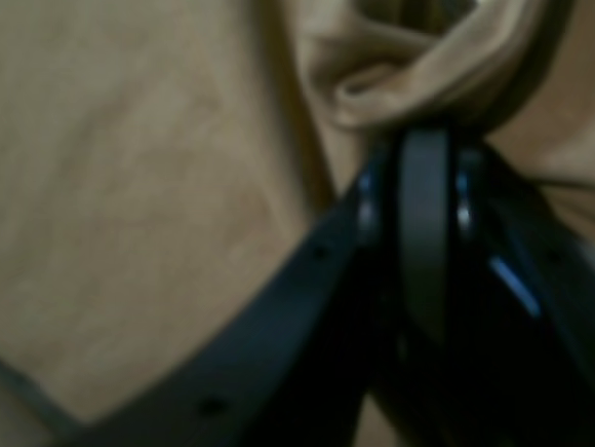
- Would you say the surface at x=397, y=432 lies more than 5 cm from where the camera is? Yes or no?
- yes
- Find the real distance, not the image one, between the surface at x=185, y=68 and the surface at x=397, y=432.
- roughly 9.6 cm
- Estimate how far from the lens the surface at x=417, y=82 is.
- roughly 10.4 cm
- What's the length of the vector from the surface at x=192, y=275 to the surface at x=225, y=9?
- roughly 6.1 cm
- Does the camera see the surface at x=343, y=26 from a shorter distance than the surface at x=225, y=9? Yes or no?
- yes
